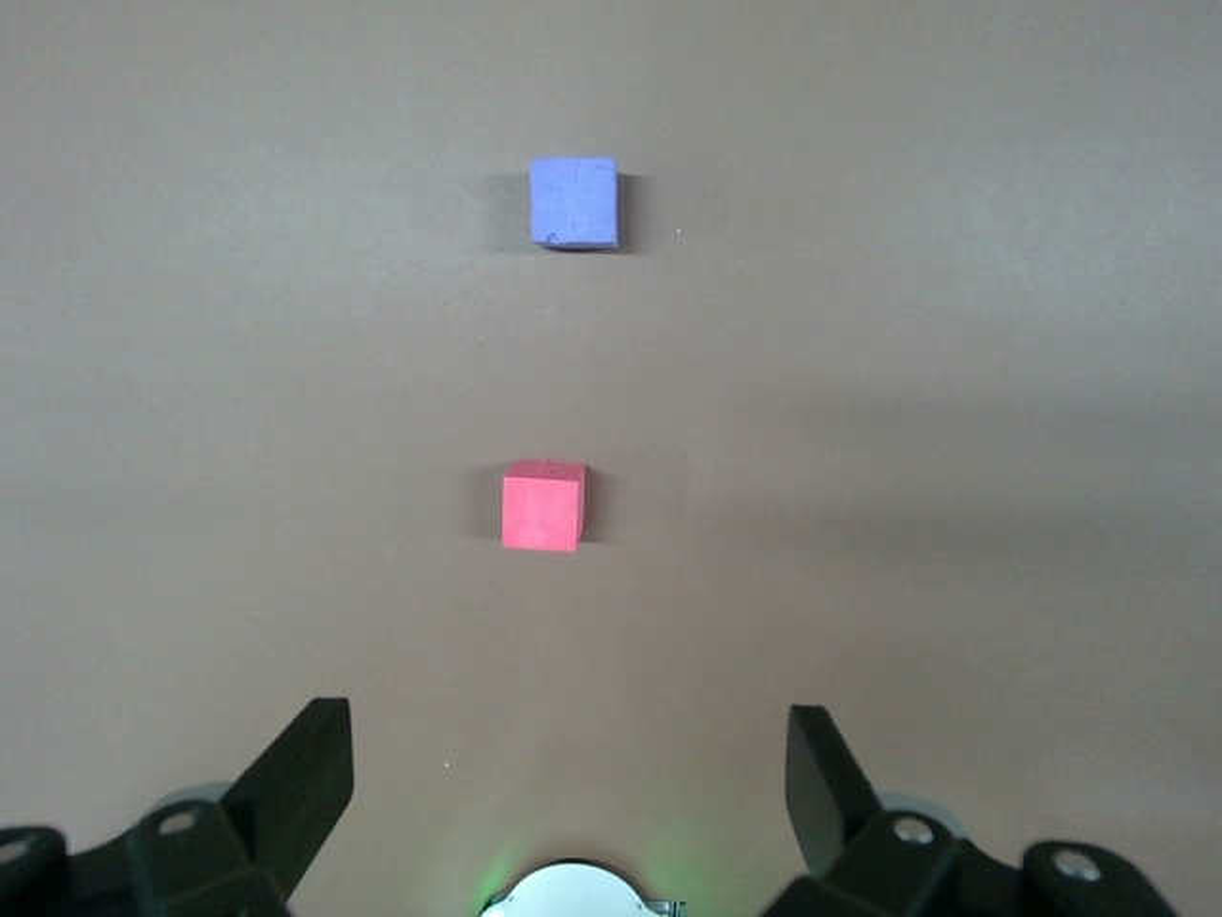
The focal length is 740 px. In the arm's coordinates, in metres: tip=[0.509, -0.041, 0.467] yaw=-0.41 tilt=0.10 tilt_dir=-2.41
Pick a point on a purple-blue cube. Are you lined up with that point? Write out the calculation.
Purple-blue cube: at (575, 214)
Going straight down, the gripper lands at: (628, 440)
Gap right in the picture ≈ -0.033 m
Gap up in the picture ≈ 0.176 m
Picture right, in the arm's axes = (cos(yaw), sin(yaw)) = (cos(-0.41), sin(-0.41)) = (0.917, -0.399)
Picture up, in the arm's axes = (-sin(yaw), cos(yaw)) = (0.399, 0.917)
Move = gap right × picture right + gap up × picture up = -0.033 × (0.917, -0.399) + 0.176 × (0.399, 0.917) = (0.040, 0.175) m
New position = tip + move = (0.509, -0.041) + (0.040, 0.175) = (0.549, 0.134) m
Distance to move = √(0.040² + 0.175²) = 0.180 m
Lined up (within 0.02 m)? 0.180 ≥ 0.02, so no
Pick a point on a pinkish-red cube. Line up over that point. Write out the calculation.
Pinkish-red cube: at (545, 491)
Going straight down, the gripper lands at: (628, 440)
Gap right in the picture ≈ -0.063 m
Gap up in the picture ≈ -0.030 m
Picture right, in the arm's axes = (cos(yaw), sin(yaw)) = (cos(-0.41), sin(-0.41)) = (0.917, -0.399)
Picture up, in the arm's axes = (-sin(yaw), cos(yaw)) = (0.399, 0.917)
Move = gap right × picture right + gap up × picture up = -0.063 × (0.917, -0.399) + (-0.030) × (0.399, 0.917) = (-0.070, -0.002) m
New position = tip + move = (0.509, -0.041) + (-0.070, -0.002) = (0.439, -0.043) m
Distance to move = √((-0.070)² + (-0.002)²) = 0.070 m
Lined up before the move (within 0.02 m)? 0.070 ≥ 0.02, so no
